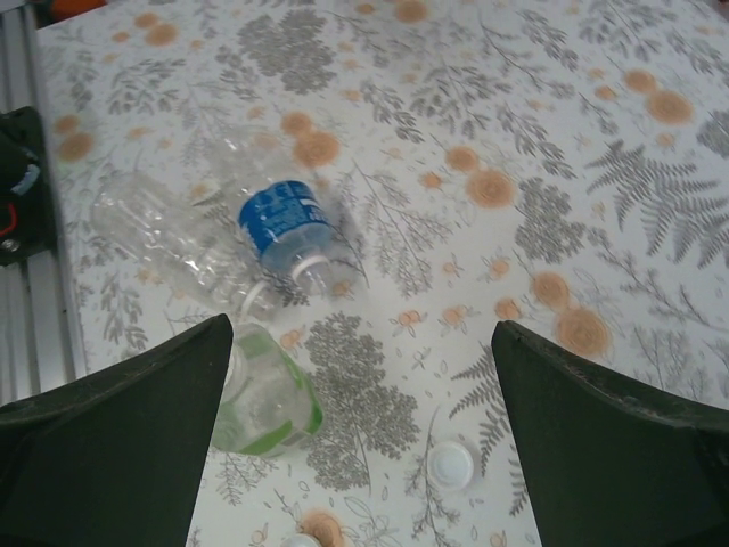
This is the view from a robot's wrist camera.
Give me the range from the camera to the rail near (40, 296). [centimetres] Reply in plain English.

The depth is 40.6 centimetres.

In this picture, how far from the camera is the blue-label bottle near (283, 221) (centimetres)? Reply in plain English.

That's 33.9 centimetres.

what is the distance from camera to point (609, 202) minus the distance to point (180, 514)
[centimetres] Reply in plain English.

Just about 27.7 centimetres.

